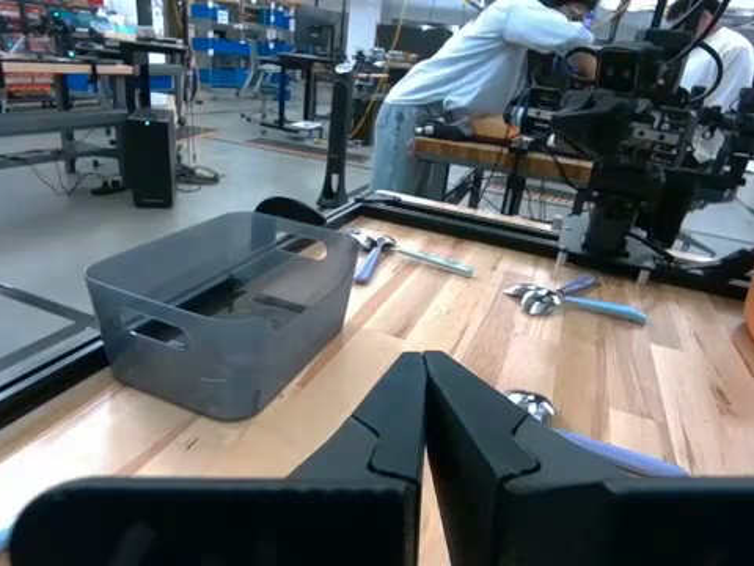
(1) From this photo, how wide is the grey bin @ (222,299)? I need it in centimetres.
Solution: 19.6 cm.
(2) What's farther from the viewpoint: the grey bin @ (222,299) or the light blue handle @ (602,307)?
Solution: The light blue handle.
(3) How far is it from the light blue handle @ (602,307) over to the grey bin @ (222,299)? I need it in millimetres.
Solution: 409 mm.
